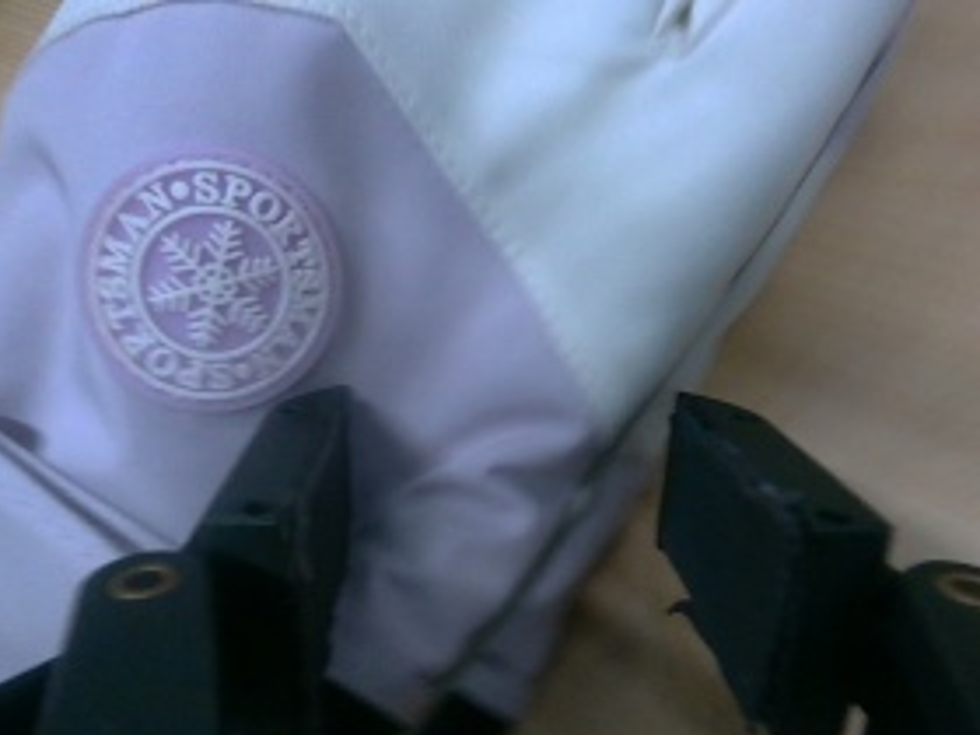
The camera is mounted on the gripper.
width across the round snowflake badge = 1.2in.
